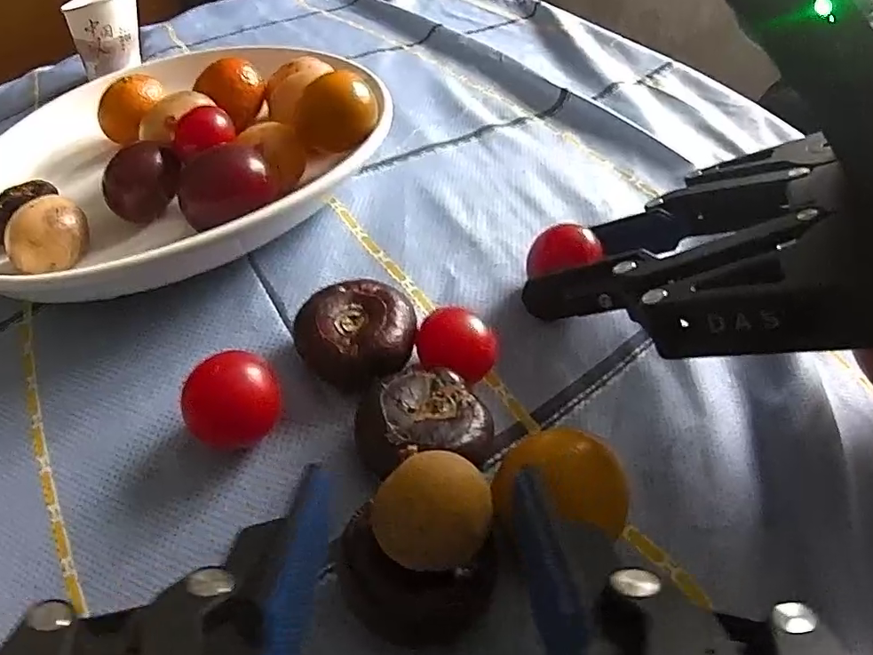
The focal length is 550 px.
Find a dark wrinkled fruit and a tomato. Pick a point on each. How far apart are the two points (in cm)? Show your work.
Dark wrinkled fruit: pixel (356, 331), depth ≈ 18.0 cm
Tomato: pixel (233, 391), depth ≈ 15.5 cm
Gap in the image plane ≈ 3.9 cm
Depth gap = 18.0 - 15.5 = 2.5 cm
Straight-line distance = sqrt(gap in the image plane^2 + depth gap^2) = sqrt(3.9^2 + 2.5^2) = 4.6 cm
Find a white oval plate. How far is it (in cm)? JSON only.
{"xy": [60, 143], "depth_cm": 28.8}
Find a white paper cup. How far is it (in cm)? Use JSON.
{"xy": [99, 19], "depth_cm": 35.0}
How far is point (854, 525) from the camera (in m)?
0.140
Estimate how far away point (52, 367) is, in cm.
18.7
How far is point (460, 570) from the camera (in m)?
0.125
